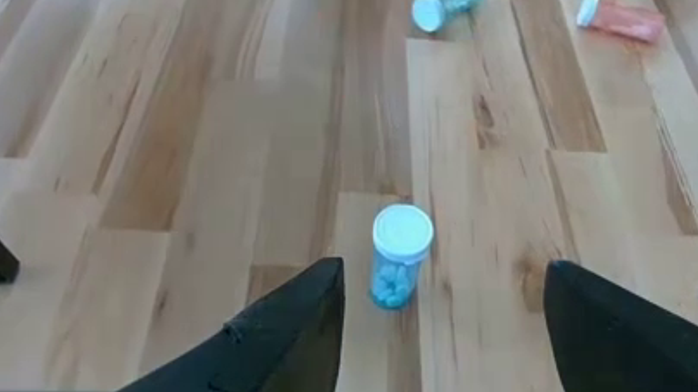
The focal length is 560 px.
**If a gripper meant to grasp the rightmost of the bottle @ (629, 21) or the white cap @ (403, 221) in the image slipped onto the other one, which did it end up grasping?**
The white cap

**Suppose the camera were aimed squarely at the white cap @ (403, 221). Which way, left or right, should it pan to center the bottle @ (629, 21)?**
Right

